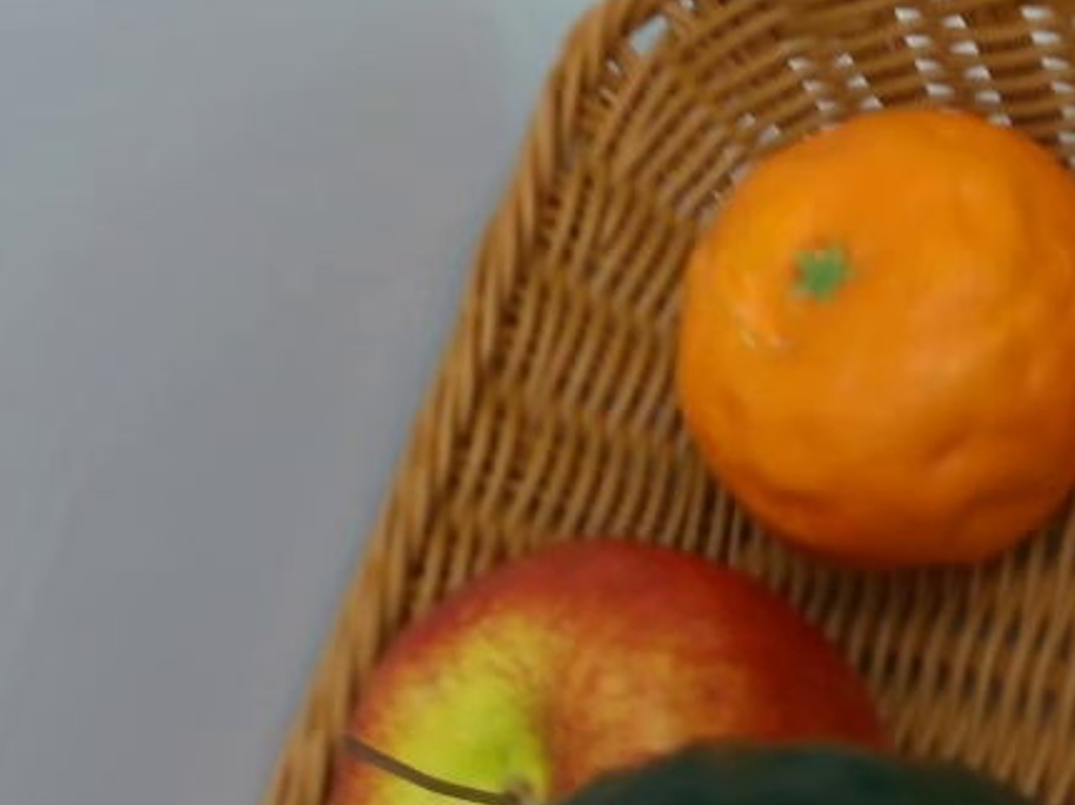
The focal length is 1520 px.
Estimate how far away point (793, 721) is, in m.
0.18
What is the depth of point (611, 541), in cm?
20.5
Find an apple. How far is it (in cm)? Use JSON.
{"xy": [581, 661], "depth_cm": 18.8}
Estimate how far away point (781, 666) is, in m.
0.19
